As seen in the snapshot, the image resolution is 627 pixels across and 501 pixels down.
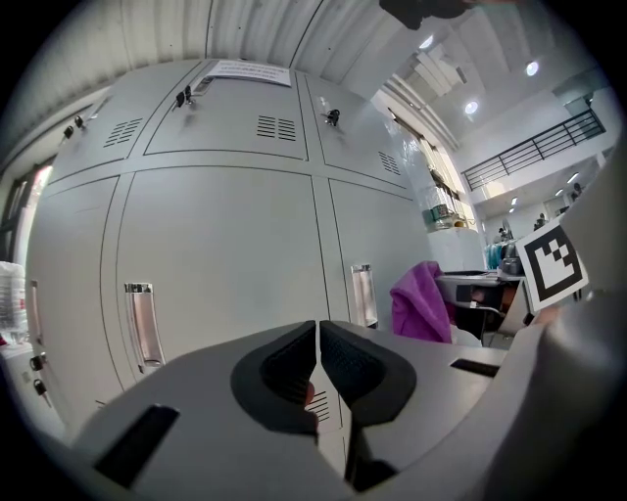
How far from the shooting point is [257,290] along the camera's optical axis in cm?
15.5

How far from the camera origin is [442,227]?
465mm

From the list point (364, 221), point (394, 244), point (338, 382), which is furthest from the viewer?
point (394, 244)

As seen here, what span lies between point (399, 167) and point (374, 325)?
1.327 ft

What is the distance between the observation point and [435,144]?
3.575 meters

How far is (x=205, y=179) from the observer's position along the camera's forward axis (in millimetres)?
151

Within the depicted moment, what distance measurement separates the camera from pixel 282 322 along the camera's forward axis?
15.9cm

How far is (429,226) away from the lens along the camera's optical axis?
471mm

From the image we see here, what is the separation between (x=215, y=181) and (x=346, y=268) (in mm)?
212

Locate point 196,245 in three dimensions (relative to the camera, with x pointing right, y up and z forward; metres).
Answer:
(-0.129, 0.005, 0.137)

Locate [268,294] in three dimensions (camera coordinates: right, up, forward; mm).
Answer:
(-52, -50, 160)

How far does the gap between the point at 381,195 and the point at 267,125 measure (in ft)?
0.831

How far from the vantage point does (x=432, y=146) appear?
3.650m

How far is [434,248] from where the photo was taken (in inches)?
13.36

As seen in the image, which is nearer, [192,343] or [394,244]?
[192,343]

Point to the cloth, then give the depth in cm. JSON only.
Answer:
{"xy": [420, 303], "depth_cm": 13.1}

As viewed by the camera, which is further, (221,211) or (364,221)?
(364,221)

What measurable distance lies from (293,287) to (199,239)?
121 mm
